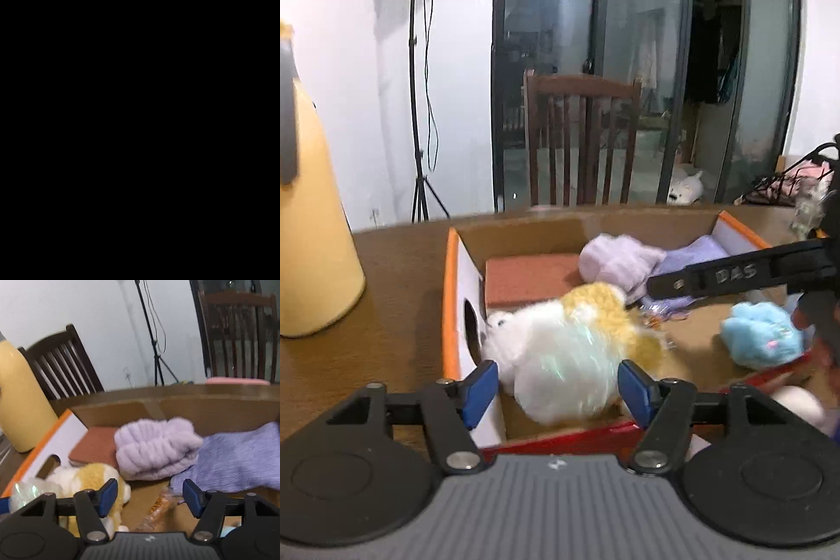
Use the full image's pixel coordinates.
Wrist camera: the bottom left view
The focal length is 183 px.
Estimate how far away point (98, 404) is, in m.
0.276
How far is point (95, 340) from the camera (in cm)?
104.6
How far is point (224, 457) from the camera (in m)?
0.190
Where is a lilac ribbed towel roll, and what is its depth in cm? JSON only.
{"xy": [157, 449], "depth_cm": 19.7}
